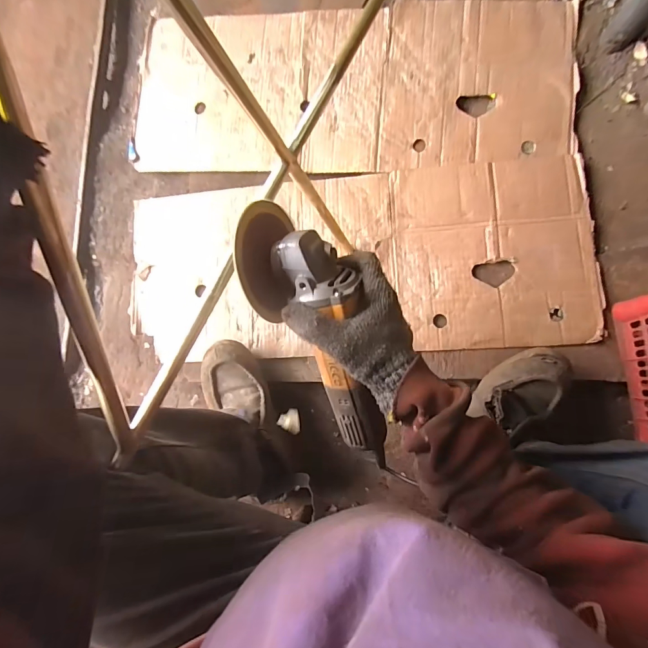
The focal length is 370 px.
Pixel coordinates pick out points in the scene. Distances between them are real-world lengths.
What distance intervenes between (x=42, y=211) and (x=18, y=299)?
5.1 cm

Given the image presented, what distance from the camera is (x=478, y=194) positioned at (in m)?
0.655

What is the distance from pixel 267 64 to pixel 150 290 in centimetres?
49.7

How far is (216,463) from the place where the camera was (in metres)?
0.495

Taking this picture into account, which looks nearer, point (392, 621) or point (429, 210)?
point (392, 621)

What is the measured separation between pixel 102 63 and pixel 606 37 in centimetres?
97.3

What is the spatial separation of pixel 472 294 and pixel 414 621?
1.959 feet

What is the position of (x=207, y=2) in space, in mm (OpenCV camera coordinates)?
(-240, -661, 765)

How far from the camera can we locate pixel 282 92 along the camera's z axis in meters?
0.716

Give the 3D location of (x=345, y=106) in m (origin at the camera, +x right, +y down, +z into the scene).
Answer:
(0.041, -0.407, 0.699)

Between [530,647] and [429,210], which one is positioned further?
[429,210]

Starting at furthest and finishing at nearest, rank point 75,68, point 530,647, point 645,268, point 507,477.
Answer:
point 75,68 > point 645,268 > point 507,477 > point 530,647

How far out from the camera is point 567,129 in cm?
64.4

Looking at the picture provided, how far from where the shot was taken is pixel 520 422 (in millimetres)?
550

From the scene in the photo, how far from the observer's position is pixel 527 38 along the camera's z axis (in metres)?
0.655

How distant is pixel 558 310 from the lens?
625mm

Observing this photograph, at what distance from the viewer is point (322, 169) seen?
0.698m

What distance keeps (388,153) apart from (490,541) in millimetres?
619

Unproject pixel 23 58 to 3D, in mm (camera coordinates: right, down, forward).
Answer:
(-691, -608, 848)

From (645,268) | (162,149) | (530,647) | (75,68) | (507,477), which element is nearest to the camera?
(530,647)

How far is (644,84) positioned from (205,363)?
876 mm

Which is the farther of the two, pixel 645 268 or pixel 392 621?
pixel 645 268

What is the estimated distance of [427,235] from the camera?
2.175 feet
